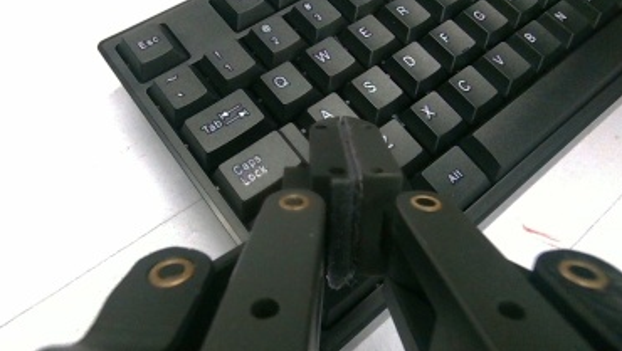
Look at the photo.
Which one's nearer, point (x=585, y=293) or point (x=400, y=125)?
=> point (x=585, y=293)
What's the distance from my viewpoint to point (x=468, y=187) (centimetres)? A rough figure will do.
=> 11 cm
I want to know how far point (x=163, y=51) is from point (x=5, y=108). Give it in centimetres. A rough figure will do.
=> 6 cm
How far does the camera sit from point (x=163, y=183) (centimetres)? A rough figure will do.
=> 13 cm
How far are point (x=585, y=293) and point (x=163, y=183) from each other (centimetres)? A rough figure will do.
=> 12 cm
distance from point (x=468, y=187) to point (x=590, y=224) (centimetres)? A rough figure will do.
=> 6 cm
